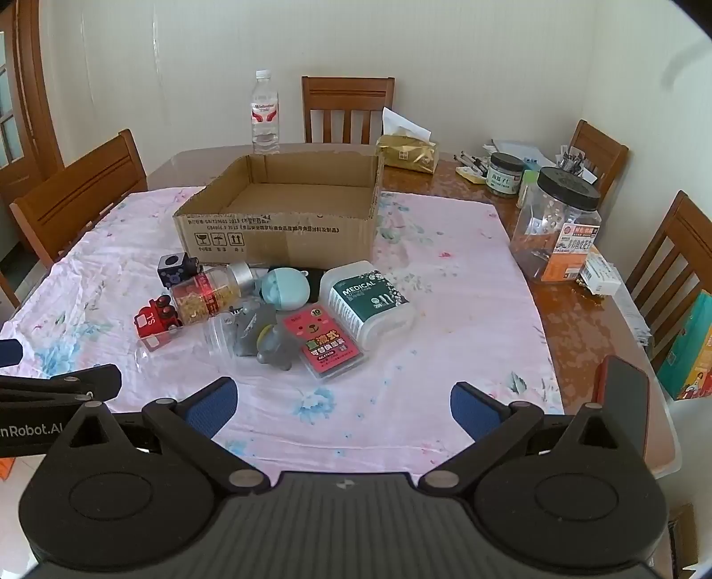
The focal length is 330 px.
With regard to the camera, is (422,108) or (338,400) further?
(422,108)

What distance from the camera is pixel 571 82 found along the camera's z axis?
990 millimetres

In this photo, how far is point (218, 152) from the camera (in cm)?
76.8

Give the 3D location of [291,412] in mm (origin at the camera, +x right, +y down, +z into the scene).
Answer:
(-46, 91, 272)

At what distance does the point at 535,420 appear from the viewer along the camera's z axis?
0.246ft

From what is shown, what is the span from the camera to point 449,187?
2.001 ft

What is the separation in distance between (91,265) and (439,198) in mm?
611

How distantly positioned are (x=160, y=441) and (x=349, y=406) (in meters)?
0.218

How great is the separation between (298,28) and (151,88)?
2.591 feet

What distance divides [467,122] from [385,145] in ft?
2.947

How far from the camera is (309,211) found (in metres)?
0.499

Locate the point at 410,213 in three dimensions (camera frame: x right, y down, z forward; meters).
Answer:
(0.107, -0.150, 0.517)

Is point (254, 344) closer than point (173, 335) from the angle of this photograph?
Yes

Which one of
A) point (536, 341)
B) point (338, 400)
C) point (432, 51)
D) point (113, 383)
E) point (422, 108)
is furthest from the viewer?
point (422, 108)

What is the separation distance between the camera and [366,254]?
0.378 m

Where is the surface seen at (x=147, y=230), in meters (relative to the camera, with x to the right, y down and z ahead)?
(-0.334, -0.129, 0.481)

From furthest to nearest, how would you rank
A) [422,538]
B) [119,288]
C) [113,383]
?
1. [119,288]
2. [113,383]
3. [422,538]

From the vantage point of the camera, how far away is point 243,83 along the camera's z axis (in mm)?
1191

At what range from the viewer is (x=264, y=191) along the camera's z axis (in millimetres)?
549

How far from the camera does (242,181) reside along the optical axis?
545 mm

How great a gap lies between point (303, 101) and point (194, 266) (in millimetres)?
1236

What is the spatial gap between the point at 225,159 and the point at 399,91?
0.897 metres
